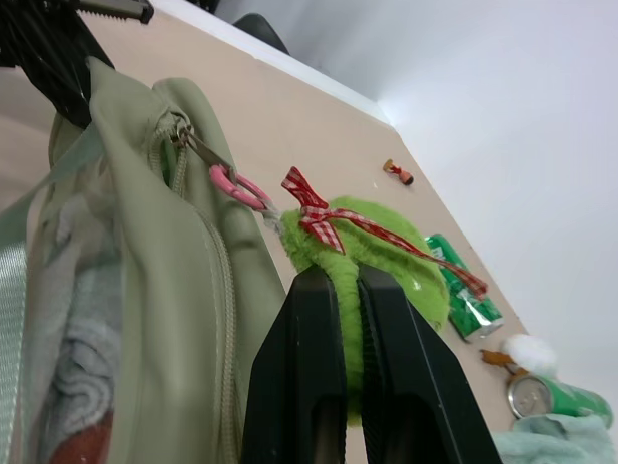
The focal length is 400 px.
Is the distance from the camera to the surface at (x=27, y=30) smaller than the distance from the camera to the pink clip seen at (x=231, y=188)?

no

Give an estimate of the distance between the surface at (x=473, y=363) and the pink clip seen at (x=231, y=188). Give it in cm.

45.1

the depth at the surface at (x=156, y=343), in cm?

9.1

